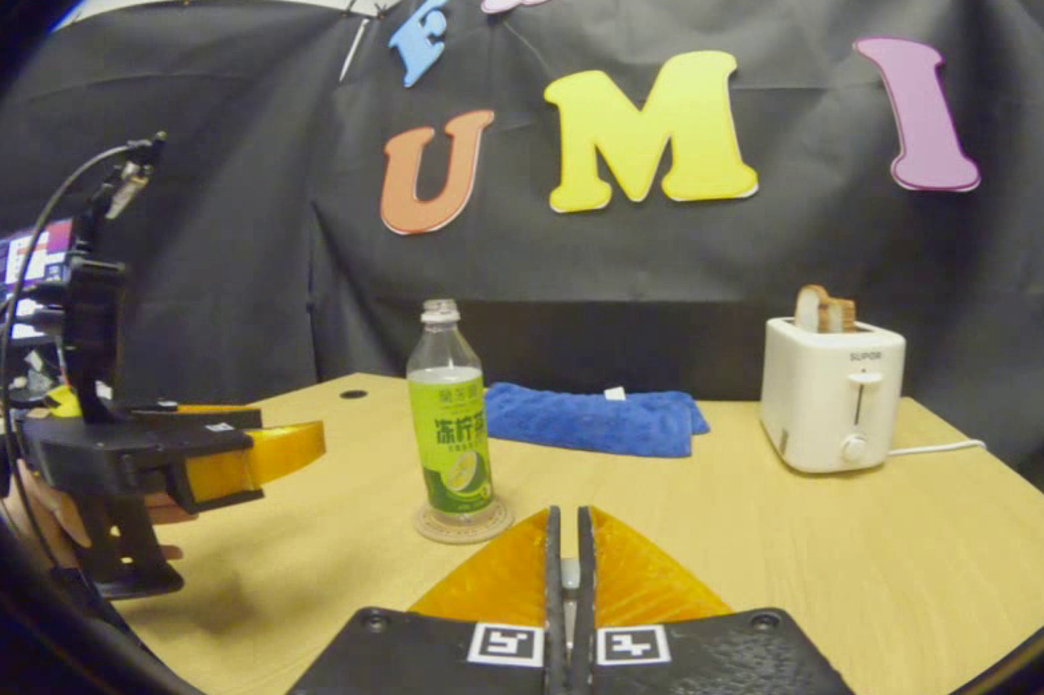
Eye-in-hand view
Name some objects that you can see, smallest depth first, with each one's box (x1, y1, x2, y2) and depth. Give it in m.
green labeled bottle: [406, 300, 495, 527]; 0.304 m
round coaster: [413, 498, 513, 545]; 0.329 m
white toaster: [759, 317, 906, 473]; 0.353 m
blue towel: [486, 382, 708, 458]; 0.552 m
yellow letter: [543, 51, 758, 213]; 0.598 m
orange letter: [380, 109, 494, 236]; 0.873 m

